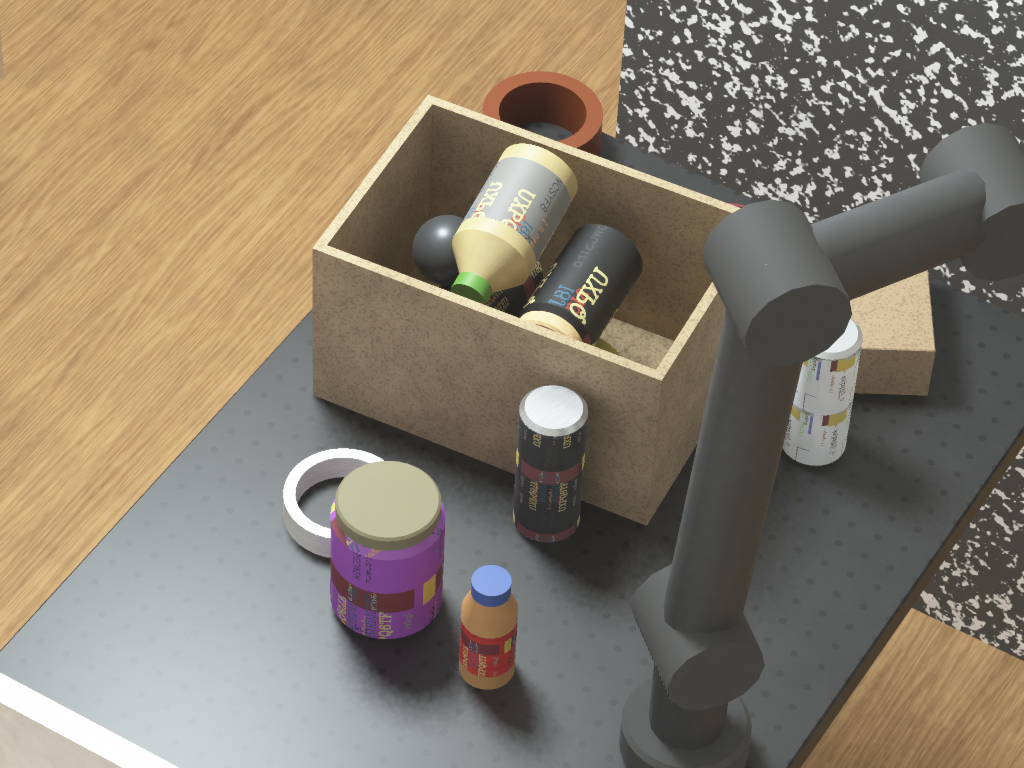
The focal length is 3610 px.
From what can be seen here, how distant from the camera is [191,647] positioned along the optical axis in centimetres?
276.5

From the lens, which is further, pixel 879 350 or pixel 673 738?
pixel 879 350

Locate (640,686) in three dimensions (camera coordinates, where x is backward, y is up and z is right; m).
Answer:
(-2.714, -0.227, 0.097)

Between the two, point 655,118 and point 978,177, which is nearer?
point 978,177

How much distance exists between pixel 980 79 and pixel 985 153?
0.755 meters

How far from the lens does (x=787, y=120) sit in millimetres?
3384

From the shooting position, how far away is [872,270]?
238.2 cm

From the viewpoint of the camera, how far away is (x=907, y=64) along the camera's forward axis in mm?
3255

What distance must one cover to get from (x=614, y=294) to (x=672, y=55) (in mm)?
603

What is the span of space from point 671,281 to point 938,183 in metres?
0.528

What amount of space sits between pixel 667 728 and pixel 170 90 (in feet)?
5.763

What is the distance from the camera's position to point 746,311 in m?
2.322

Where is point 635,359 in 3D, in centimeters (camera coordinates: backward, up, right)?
(-298.3, 2.0, 10.2)

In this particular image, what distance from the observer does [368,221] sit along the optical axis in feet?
9.501

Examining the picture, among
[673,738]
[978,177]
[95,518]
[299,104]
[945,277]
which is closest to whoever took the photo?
[978,177]

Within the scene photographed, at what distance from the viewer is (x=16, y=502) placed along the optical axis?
379.5 centimetres

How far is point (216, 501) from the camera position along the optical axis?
2866 mm
